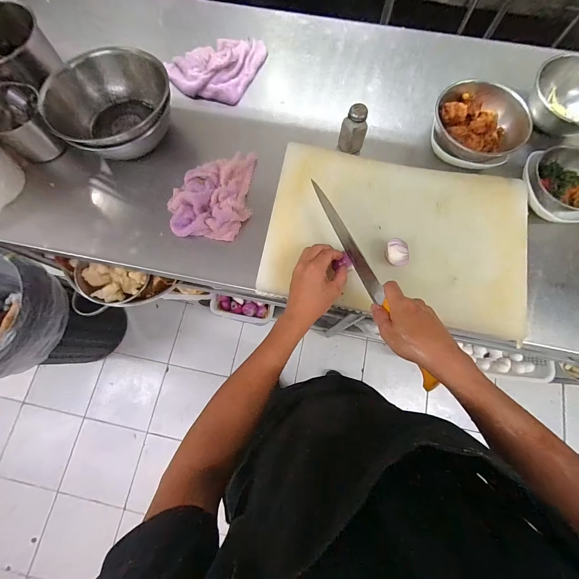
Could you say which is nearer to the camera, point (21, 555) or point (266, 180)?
point (266, 180)

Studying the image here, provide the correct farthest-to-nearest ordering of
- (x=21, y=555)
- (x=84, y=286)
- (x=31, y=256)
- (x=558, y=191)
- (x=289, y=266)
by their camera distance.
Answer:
(x=21, y=555) → (x=31, y=256) → (x=84, y=286) → (x=558, y=191) → (x=289, y=266)

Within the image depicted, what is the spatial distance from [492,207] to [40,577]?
197.4 cm

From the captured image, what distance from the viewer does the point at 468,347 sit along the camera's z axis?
1102mm

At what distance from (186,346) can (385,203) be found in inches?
46.28

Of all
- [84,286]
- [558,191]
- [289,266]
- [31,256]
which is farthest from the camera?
[31,256]

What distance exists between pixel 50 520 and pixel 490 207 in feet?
6.095

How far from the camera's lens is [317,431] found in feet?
1.426

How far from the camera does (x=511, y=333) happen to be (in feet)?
1.570

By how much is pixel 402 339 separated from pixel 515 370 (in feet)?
3.372

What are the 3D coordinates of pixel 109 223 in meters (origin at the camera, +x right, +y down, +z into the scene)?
(-0.359, -0.131, 0.561)

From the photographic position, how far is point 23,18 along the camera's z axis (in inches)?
21.49

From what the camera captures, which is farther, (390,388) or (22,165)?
(390,388)

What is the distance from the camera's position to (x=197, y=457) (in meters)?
0.307

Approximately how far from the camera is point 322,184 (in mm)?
525

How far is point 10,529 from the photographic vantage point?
114.3 centimetres

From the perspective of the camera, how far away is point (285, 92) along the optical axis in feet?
2.057

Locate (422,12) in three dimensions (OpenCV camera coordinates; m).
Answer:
(0.632, -1.315, 1.334)

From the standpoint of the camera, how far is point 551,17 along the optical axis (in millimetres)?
1294

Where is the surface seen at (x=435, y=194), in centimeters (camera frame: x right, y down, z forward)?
(27.7, -18.0, 53.1)

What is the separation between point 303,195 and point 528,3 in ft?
5.729

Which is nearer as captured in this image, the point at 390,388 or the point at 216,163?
the point at 216,163

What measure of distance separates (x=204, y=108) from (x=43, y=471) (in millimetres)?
1628
